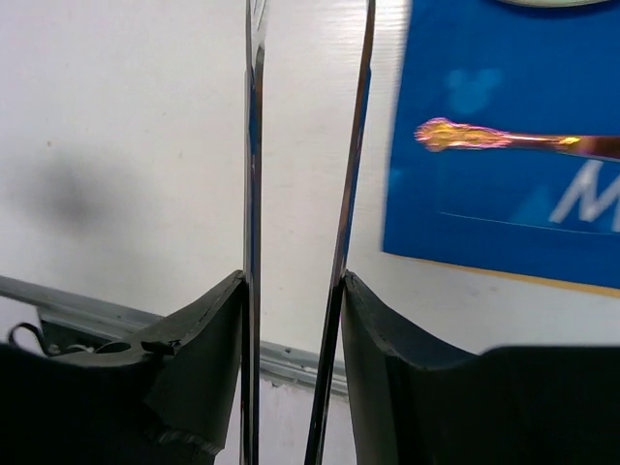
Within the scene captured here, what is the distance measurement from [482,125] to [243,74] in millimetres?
212

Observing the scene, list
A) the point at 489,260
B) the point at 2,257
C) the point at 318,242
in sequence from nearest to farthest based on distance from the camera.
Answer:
1. the point at 489,260
2. the point at 318,242
3. the point at 2,257

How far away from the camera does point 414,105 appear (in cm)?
30.1

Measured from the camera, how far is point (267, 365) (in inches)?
17.37

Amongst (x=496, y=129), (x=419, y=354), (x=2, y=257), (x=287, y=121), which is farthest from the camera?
(x=2, y=257)

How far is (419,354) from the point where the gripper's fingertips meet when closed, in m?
0.083

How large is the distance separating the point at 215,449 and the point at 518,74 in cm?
30.0

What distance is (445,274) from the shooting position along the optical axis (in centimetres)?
33.4

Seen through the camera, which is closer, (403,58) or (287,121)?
(403,58)

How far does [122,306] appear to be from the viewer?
0.505 m

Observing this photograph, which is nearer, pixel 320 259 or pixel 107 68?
pixel 320 259

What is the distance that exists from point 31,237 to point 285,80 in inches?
17.55

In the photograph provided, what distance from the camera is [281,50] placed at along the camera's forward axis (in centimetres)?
32.8

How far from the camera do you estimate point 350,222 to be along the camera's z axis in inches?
13.86

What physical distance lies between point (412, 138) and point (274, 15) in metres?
0.158

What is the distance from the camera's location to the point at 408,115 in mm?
305

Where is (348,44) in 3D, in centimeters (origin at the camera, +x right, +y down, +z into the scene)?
(3.1, -15.8, 30.7)

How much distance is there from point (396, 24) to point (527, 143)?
0.134 meters

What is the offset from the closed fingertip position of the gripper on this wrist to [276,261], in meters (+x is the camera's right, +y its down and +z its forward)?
(-0.029, 0.007, 0.245)

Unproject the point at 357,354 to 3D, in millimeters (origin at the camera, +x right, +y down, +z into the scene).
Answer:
(12, 30, 97)

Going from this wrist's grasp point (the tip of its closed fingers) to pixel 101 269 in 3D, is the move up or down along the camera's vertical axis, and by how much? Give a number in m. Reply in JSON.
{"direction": "down", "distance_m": 0.025}

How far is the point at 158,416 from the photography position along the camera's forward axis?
0.062 meters

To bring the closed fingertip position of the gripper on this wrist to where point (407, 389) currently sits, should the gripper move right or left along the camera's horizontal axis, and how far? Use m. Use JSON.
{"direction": "right", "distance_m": 0.019}

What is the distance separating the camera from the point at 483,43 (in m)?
0.271

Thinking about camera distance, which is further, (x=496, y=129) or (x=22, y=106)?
(x=22, y=106)

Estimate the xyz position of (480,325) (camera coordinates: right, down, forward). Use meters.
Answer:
(0.152, 0.078, 0.336)

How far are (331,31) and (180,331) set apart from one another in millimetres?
297
